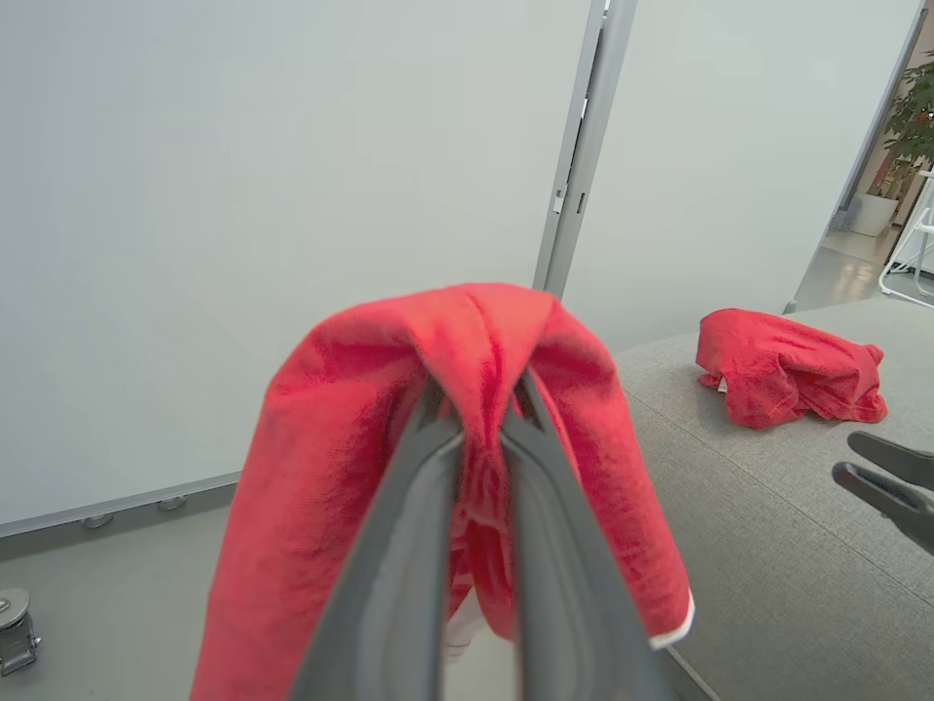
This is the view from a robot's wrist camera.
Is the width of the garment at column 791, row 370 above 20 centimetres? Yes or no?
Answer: No
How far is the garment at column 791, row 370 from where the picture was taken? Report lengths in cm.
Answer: About 48.3 centimetres
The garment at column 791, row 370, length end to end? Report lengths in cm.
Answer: About 19.0 centimetres
